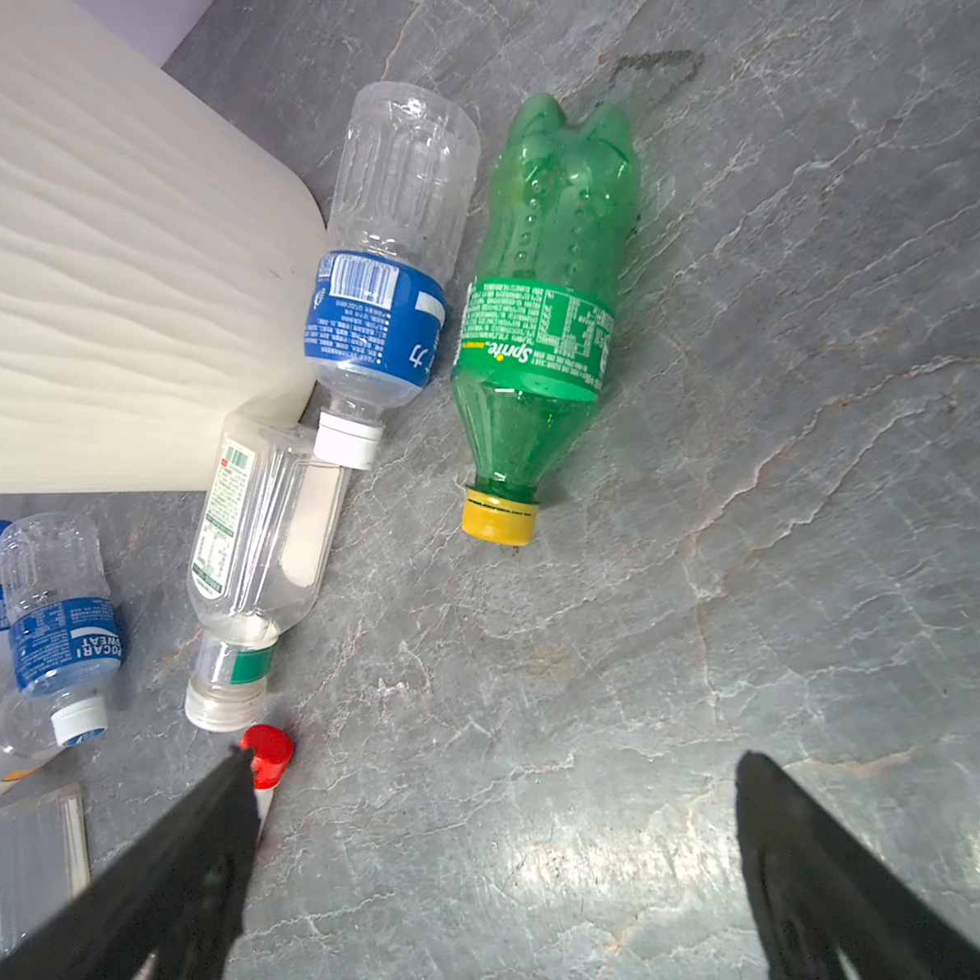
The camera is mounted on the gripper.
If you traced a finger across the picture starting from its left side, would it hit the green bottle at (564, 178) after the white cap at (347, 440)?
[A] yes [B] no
A
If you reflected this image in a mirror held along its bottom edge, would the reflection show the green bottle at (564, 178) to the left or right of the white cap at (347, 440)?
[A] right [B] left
A
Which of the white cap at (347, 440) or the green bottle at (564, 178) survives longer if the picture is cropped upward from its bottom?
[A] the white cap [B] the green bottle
B
